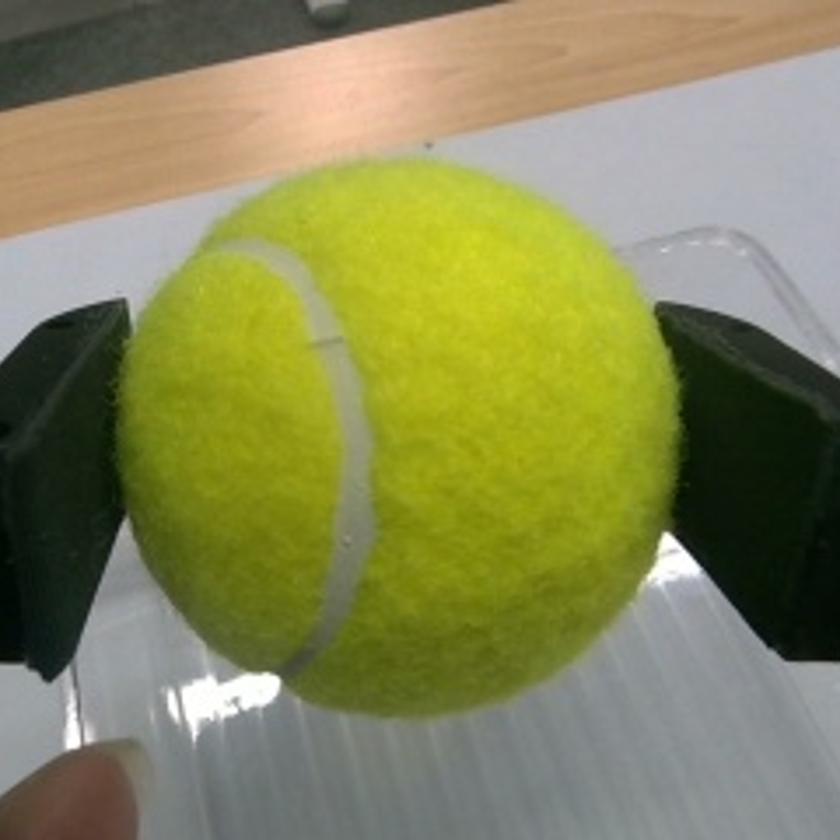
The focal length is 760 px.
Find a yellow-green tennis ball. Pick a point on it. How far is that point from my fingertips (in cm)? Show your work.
Where the fingertips would meet: pixel (373, 387), depth ≈ 10.8 cm
Yellow-green tennis ball: pixel (397, 404), depth ≈ 8.0 cm
Ahead = object depth − fingertip depth = 8.0 − 10.8 = -2.8 cm
Right of the fingertips ≈ 0.1 cm
Down from the fingertips ≈ 0.3 cm
Straight-line distance = √(ahead² + right² + down²) = √((-2.8)² + 0.1² + 0.3²) = 2.8 cm
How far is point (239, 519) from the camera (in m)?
0.086
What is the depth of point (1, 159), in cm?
33.7
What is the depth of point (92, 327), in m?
0.100
